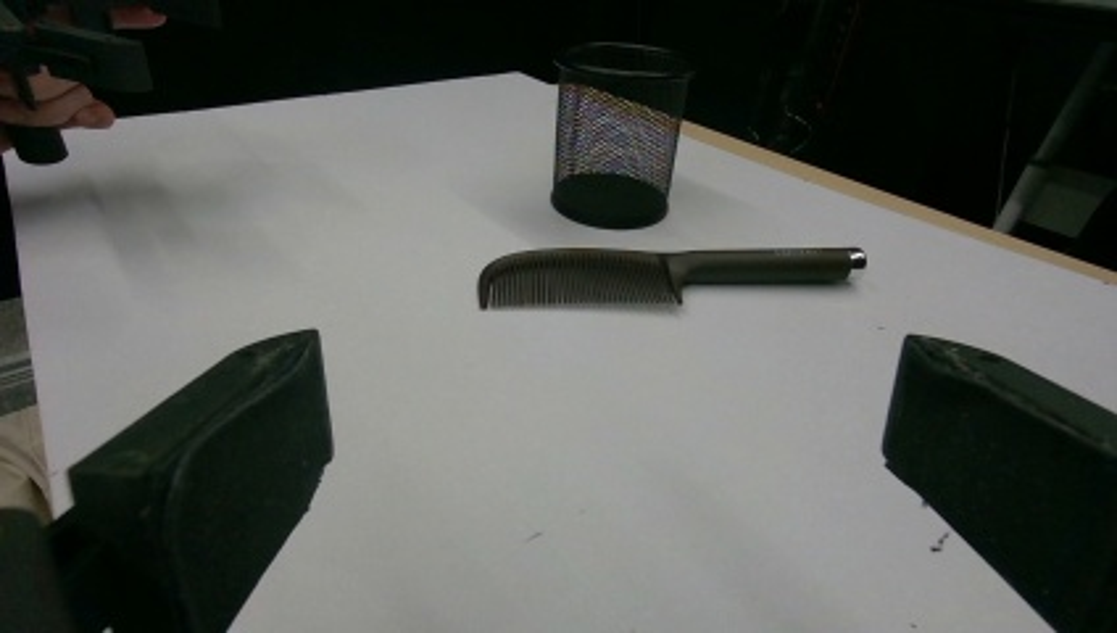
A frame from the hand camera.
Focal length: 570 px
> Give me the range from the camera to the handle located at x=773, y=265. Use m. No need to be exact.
0.32 m
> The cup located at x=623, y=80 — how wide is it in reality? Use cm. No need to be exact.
7 cm
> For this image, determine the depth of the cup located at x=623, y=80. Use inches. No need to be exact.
13 in
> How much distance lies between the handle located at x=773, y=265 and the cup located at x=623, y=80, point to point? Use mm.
133 mm
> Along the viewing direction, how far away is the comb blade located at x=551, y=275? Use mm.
313 mm
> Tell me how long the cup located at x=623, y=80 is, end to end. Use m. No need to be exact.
0.12 m
